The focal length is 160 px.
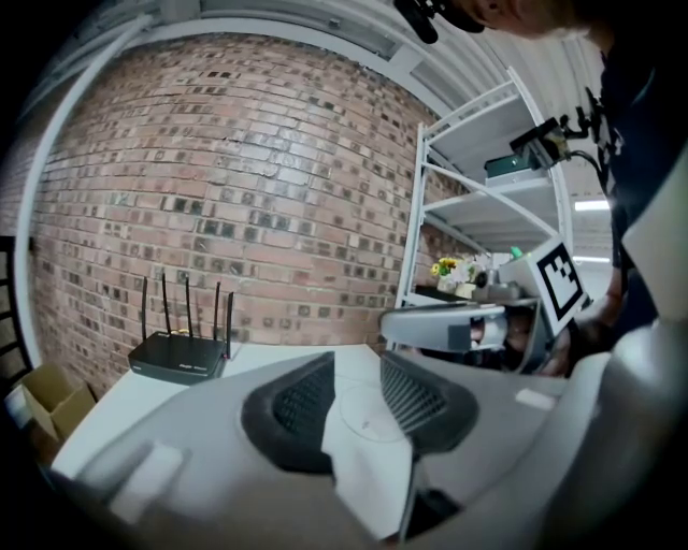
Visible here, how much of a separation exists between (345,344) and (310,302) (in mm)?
250

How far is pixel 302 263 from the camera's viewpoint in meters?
0.569

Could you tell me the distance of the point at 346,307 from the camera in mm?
653

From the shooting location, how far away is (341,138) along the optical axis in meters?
0.567

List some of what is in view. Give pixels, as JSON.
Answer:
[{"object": "black router", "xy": [177, 355]}]

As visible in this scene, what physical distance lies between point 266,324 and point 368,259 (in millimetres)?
474

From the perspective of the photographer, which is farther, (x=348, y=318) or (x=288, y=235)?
(x=348, y=318)

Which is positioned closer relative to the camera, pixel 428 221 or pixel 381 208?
pixel 381 208

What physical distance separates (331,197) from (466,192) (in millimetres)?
1023

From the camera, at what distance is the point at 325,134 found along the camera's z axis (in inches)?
21.25

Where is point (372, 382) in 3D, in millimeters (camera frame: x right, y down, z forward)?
(74, 334, 436)

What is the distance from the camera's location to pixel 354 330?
0.677 m

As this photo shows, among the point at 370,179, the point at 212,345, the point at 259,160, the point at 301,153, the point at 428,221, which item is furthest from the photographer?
the point at 428,221

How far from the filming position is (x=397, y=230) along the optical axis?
720 mm

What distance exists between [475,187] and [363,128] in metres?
0.554

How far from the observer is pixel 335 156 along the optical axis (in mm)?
570

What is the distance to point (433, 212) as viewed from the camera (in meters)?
0.694

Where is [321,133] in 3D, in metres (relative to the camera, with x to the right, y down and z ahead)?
(-0.107, -0.571, 0.534)
